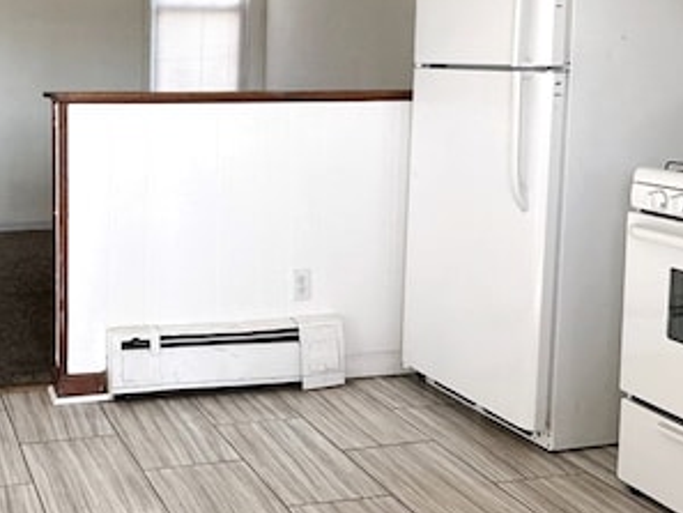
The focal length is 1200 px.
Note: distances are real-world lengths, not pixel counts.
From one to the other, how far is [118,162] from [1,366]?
1.01 metres

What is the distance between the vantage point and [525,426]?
3.88 meters

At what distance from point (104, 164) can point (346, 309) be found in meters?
1.10

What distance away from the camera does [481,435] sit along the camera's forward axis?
405cm

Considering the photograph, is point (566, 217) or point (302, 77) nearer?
point (566, 217)

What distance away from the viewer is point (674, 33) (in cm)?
373

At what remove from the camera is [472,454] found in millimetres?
3864

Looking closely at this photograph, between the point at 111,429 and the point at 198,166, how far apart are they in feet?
3.29

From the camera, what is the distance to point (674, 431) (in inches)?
130

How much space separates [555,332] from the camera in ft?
12.5

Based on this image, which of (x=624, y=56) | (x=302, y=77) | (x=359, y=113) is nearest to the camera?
(x=624, y=56)

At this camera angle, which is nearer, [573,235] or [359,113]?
[573,235]

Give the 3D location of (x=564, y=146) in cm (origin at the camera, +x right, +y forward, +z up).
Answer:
(67, 369, 34)

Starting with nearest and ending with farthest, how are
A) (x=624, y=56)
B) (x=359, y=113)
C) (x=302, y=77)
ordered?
1. (x=624, y=56)
2. (x=359, y=113)
3. (x=302, y=77)

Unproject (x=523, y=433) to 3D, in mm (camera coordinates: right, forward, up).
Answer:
(587, 3987, -574)

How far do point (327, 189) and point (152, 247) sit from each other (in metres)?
0.70

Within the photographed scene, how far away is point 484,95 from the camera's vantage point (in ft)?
13.0

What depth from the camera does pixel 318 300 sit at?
461cm

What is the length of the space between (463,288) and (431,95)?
2.32 feet

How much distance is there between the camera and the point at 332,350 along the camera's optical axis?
4.54 m

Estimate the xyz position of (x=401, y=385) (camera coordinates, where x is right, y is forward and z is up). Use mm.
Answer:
(223, 4613, -488)

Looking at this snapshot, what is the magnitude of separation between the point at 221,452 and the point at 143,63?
490cm

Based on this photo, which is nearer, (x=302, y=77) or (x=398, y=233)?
(x=398, y=233)
